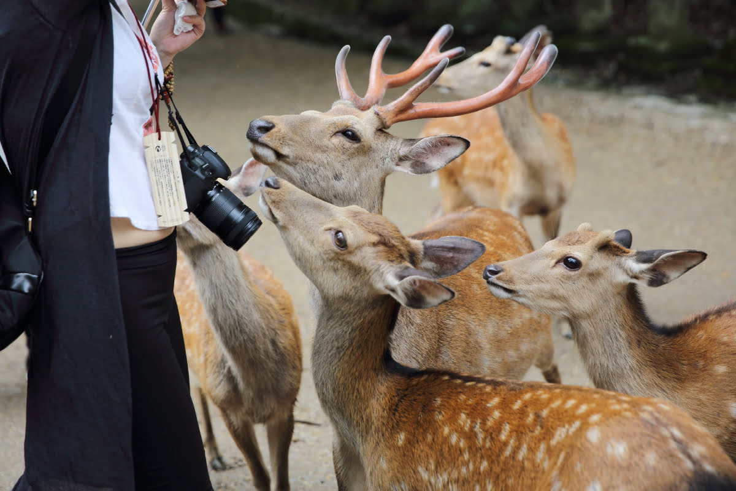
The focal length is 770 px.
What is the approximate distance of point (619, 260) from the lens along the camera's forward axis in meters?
2.62

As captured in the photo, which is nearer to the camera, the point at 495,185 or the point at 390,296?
the point at 390,296

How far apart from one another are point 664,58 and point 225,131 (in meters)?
5.28

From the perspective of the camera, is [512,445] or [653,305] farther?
[653,305]

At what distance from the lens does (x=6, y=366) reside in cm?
435

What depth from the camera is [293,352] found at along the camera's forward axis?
3191mm

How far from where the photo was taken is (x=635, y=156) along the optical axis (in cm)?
752

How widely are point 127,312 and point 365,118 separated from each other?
132 cm

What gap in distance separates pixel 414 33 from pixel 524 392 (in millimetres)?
10096

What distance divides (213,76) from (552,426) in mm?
9255

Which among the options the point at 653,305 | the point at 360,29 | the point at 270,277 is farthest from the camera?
the point at 360,29

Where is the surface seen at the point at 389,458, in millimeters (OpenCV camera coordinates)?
(65, 633, 2299)

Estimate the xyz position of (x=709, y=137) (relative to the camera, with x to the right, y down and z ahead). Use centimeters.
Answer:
(340, -108, 769)

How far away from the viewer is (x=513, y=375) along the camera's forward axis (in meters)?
3.23

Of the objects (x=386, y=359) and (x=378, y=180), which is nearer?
(x=386, y=359)

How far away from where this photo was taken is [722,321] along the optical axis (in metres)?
2.76

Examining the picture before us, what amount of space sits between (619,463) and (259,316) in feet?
5.58

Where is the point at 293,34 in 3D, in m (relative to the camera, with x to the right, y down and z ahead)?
(-1.21, -3.44, 12.61)

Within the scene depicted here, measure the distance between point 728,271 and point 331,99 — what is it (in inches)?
203

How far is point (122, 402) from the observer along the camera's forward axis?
1.94 metres

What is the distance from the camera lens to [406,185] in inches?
288

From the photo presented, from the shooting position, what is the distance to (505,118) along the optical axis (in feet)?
16.2

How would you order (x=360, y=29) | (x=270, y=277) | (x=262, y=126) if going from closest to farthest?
(x=262, y=126) < (x=270, y=277) < (x=360, y=29)
